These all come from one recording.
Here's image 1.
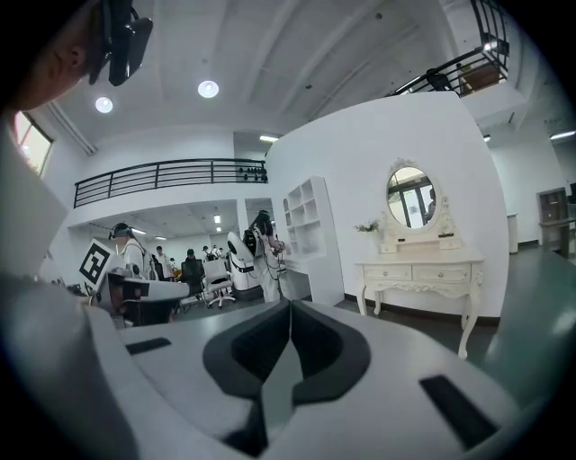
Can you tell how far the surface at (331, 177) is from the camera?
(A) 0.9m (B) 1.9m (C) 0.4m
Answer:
B
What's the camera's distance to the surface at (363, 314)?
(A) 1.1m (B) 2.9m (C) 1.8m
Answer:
A
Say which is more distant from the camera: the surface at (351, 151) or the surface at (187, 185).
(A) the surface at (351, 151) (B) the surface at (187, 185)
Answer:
B
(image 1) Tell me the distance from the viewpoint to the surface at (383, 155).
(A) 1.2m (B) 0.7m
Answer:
A
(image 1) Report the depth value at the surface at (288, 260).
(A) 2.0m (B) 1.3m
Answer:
A
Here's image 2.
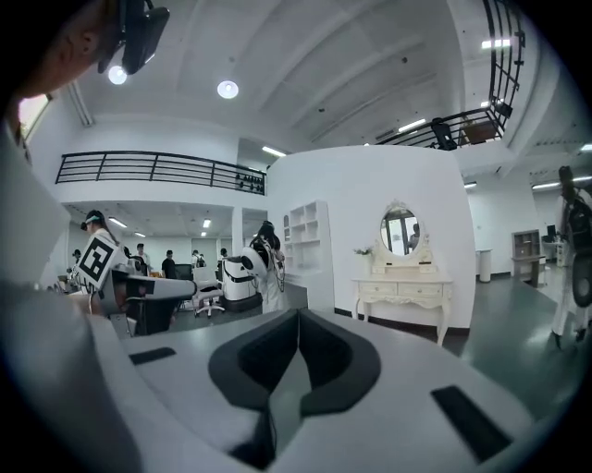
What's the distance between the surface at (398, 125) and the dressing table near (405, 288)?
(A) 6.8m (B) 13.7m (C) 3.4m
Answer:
A
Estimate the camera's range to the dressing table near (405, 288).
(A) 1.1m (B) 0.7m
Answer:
A
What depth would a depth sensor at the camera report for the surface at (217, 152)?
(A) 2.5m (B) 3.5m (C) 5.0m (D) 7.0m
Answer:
B
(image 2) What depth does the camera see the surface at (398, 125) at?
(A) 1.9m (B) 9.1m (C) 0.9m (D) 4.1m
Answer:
D
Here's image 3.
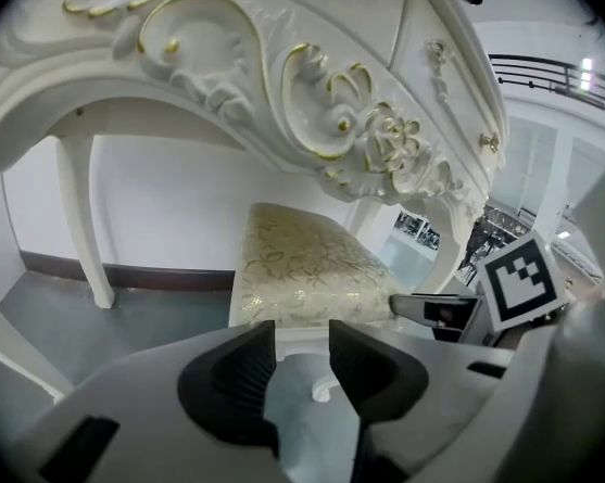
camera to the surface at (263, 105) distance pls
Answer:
0.1m
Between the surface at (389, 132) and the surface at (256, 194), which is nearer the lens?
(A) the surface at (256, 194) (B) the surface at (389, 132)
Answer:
B
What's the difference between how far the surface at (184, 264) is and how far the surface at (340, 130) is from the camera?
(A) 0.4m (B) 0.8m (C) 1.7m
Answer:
A
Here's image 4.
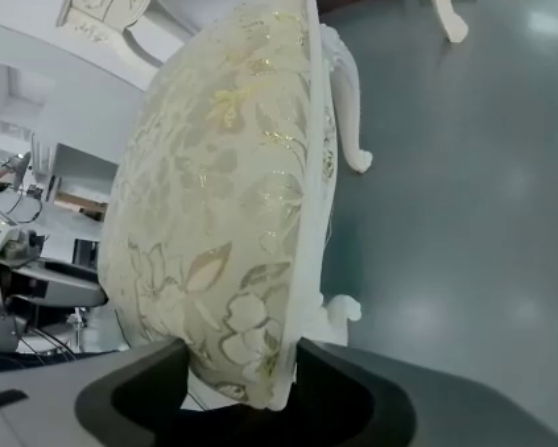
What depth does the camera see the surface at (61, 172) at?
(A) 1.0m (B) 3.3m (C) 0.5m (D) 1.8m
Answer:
A
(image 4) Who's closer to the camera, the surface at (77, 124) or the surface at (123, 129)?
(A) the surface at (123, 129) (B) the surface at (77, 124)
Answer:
B
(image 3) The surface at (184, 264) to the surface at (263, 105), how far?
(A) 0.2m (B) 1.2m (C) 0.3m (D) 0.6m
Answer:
D
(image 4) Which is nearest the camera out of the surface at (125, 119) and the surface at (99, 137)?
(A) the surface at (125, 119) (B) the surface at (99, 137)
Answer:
B
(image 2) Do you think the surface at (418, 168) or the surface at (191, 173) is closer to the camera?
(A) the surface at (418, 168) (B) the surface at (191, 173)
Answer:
A
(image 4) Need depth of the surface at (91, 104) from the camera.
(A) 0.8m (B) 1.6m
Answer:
A
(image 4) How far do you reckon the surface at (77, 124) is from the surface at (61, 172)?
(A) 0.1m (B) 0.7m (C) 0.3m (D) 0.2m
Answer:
B
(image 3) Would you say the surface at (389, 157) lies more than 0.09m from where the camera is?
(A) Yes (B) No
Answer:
A
